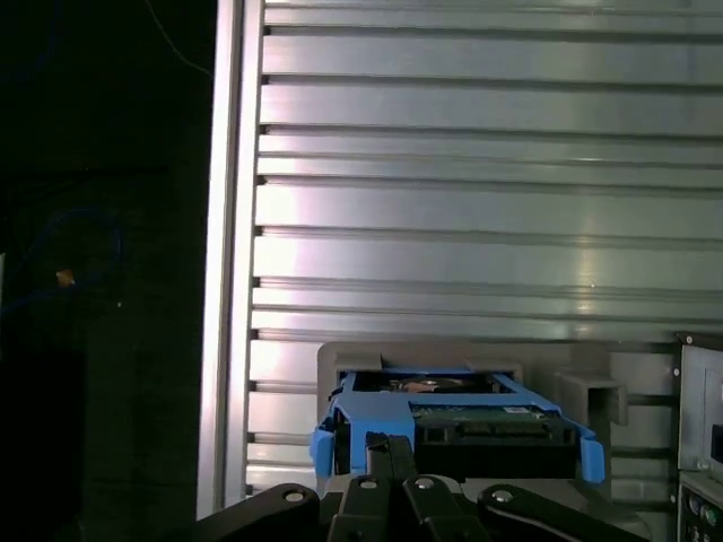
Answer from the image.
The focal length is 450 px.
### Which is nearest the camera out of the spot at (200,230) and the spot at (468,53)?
It's the spot at (468,53).

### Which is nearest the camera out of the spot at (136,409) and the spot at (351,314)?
It's the spot at (351,314).

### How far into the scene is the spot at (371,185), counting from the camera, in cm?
Its depth is about 34.5 cm.

